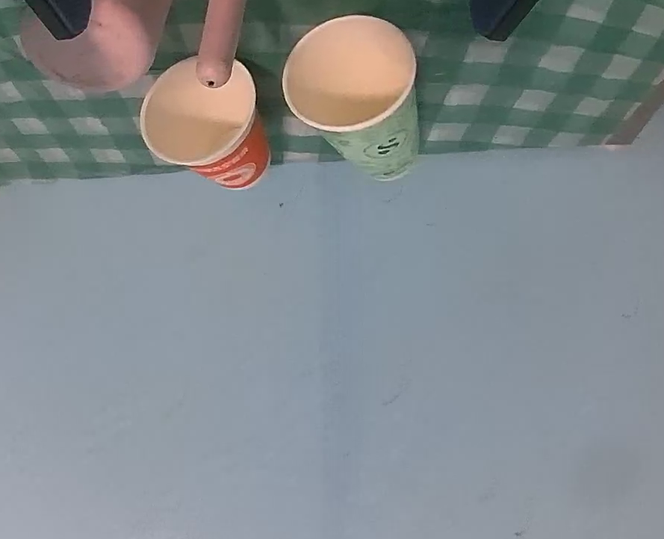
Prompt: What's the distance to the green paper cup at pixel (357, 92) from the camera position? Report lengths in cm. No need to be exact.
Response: ~32 cm

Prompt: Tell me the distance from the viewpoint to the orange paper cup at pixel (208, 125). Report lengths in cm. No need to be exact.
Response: ~34 cm

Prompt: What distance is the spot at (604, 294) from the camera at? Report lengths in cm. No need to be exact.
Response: ~42 cm

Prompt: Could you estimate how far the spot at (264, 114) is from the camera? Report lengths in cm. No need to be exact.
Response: ~39 cm

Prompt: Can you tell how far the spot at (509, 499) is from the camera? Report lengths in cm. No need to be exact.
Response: ~38 cm

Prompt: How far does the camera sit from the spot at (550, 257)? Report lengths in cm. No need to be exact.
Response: ~43 cm

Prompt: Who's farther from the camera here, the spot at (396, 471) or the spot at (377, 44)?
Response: the spot at (396, 471)

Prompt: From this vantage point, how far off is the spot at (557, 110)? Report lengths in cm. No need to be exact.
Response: ~39 cm

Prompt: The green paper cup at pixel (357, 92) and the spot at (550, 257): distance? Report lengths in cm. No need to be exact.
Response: ~26 cm

